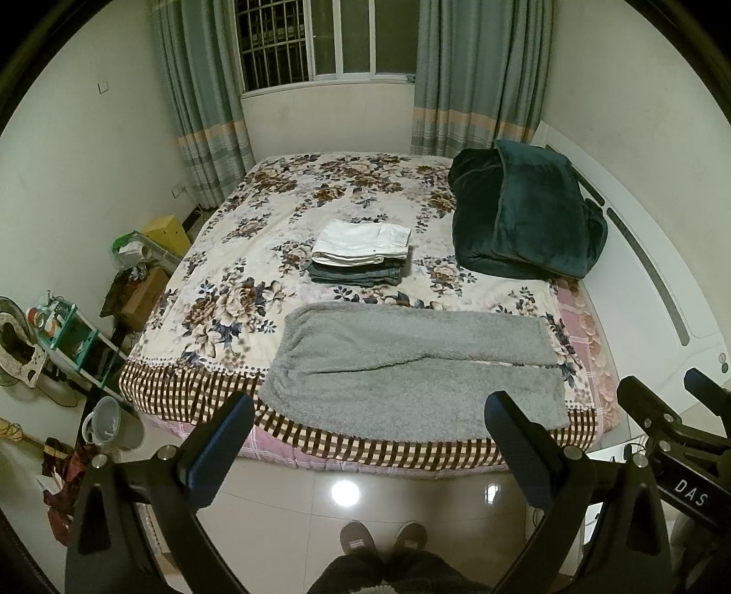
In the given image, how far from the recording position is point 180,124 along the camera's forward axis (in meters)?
1.54

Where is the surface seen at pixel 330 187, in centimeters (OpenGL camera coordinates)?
(-20.3, 66.3, -140.2)

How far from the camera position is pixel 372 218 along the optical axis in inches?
47.94

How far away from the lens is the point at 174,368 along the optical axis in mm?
771

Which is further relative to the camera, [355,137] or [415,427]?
[355,137]

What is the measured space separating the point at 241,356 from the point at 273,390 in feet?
0.63

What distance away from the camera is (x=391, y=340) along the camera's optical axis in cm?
83.7

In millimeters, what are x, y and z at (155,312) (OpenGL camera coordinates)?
(-912, -10, -949)

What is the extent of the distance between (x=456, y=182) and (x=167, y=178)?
2.23 meters

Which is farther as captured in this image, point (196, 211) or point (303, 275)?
point (196, 211)

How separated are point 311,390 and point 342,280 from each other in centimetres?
41.3

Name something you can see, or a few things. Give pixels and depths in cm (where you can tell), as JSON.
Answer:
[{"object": "dark green blanket", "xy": [525, 219], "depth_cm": 88.4}, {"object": "grey fleece pants", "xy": [411, 365], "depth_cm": 78.1}, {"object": "bed", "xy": [219, 292], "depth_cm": 97.0}, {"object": "barred window", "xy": [319, 41]}, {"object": "teal rack", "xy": [68, 329]}, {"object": "tiled floor", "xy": [389, 493], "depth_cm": 96.3}]

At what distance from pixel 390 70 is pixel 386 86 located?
0.18m

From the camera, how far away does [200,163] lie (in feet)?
6.12

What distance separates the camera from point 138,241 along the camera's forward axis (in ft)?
4.21

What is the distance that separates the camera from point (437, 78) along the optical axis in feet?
4.26

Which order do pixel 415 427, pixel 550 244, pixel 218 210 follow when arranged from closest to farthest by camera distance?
pixel 415 427 < pixel 550 244 < pixel 218 210

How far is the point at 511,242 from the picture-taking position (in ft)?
2.95
